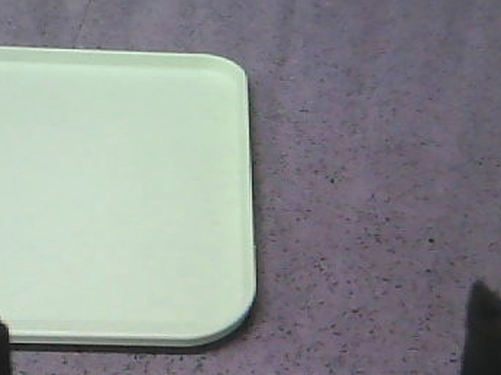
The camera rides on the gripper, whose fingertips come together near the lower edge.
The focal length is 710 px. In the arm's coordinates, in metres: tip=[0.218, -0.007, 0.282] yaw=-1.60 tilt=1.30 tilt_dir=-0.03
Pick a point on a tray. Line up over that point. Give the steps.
Tray: pixel (58, 191)
Going straight down, the gripper lands: below the picture
Error right in the picture ≈ -0.098 m
Error up in the picture ≈ 0.250 m
Picture right, in the arm's axes = (cos(yaw), sin(yaw)) = (cos(-1.60), sin(-1.60)) = (-0.029, -1.000)
Picture up, in the arm's axes = (-sin(yaw), cos(yaw)) = (1.000, -0.029)
Move = error right × picture right + error up × picture up = -0.098 × (-0.029, -1.000) + 0.250 × (1.000, -0.029) = (0.253, 0.091) m
New position = tip + move = (0.218, -0.007) + (0.253, 0.091) = (0.471, 0.084) m
Distance to move = √(0.253² + 0.091²) = 0.269 m
Lined up before the move (within 0.02 m)? 0.269 ≥ 0.02, so no
